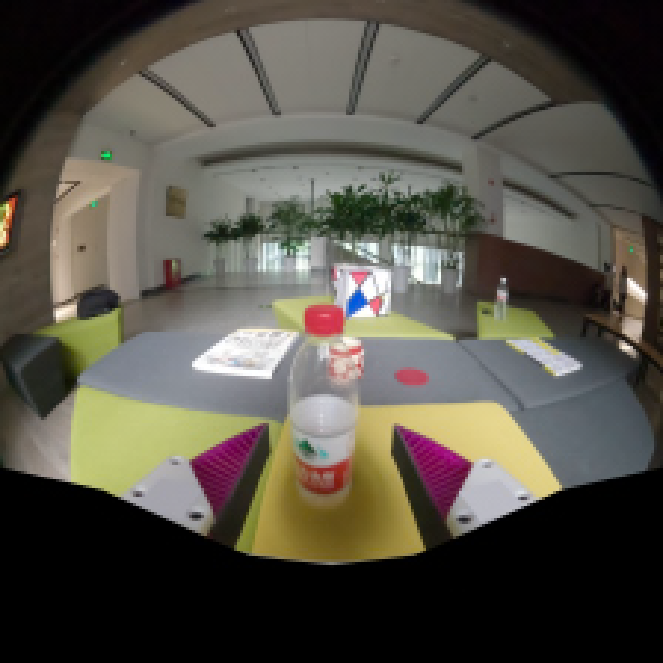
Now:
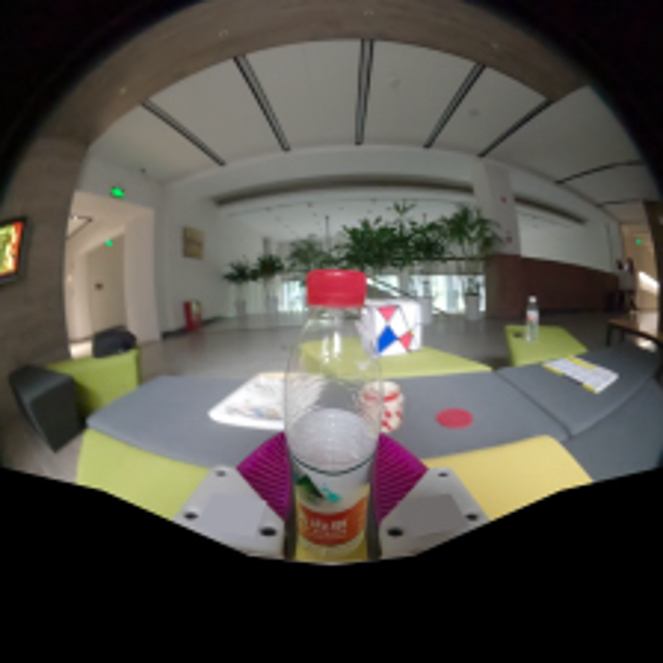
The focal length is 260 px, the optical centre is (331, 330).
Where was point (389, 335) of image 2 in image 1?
[359, 299]
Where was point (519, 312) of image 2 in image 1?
[493, 291]
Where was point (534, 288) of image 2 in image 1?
[511, 271]
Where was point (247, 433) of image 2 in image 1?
[226, 380]
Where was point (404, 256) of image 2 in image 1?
[384, 224]
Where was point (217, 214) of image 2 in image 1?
[202, 174]
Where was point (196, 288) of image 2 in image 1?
[177, 247]
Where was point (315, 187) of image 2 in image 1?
[302, 151]
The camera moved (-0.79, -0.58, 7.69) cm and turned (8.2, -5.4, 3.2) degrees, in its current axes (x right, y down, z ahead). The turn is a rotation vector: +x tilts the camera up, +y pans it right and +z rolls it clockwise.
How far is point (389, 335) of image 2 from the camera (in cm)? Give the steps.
Same point in image 1: (359, 299)
Lens distortion: small
With the camera's turn undone = (359, 299) rotated by (-8.2, 5.4, -3.2) degrees = (383, 334)
Disparity in x = 383 - 389 = -6 px, too small to triangulate
Estimated depth: about 103.1 cm
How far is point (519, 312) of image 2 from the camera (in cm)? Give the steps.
Same point in image 1: (493, 291)
Lens distortion: too large to triangulate
Estimated depth: about 394.5 cm
